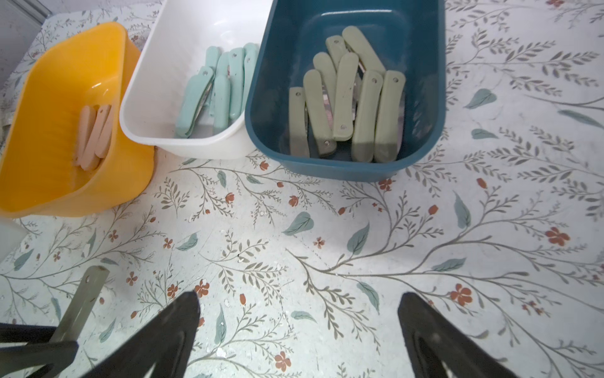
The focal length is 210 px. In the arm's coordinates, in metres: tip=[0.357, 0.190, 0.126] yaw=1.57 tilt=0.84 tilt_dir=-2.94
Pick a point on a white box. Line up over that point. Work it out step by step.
White box: pixel (183, 144)
Going straight down, the gripper lands at: (327, 287)
Gap right in the picture ≈ -0.126 m
Gap up in the picture ≈ 0.119 m
Picture right, in the arm's axes = (cos(yaw), sin(yaw)) = (cos(1.57), sin(1.57)) = (0.001, 1.000)
Picture up, in the arm's axes = (-sin(yaw), cos(yaw)) = (-1.000, 0.001)
Move = gap right × picture right + gap up × picture up = -0.126 × (0.001, 1.000) + 0.119 × (-1.000, 0.001) = (-0.119, -0.126) m
Goal = tip + move = (0.357, 0.190) + (-0.119, -0.126) = (0.238, 0.064) m
Length of the move = √((-0.119)² + (-0.126)²) = 0.173 m
Lined up before the move (within 0.02 m)? 0.173 ≥ 0.02, so no
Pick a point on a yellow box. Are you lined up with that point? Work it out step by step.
Yellow box: pixel (49, 184)
Going straight down, the gripper lands at: (327, 287)
Gap right in the picture ≈ -0.363 m
Gap up in the picture ≈ 0.112 m
Picture right, in the arm's axes = (cos(yaw), sin(yaw)) = (cos(1.57), sin(1.57)) = (0.001, 1.000)
Picture up, in the arm's axes = (-sin(yaw), cos(yaw)) = (-1.000, 0.001)
Move = gap right × picture right + gap up × picture up = -0.363 × (0.001, 1.000) + 0.112 × (-1.000, 0.001) = (-0.112, -0.363) m
Goal = tip + move = (0.357, 0.190) + (-0.112, -0.363) = (0.245, -0.173) m
Length of the move = √((-0.112)² + (-0.363)²) = 0.380 m
Lined up (within 0.02 m)? 0.380 ≥ 0.02, so no
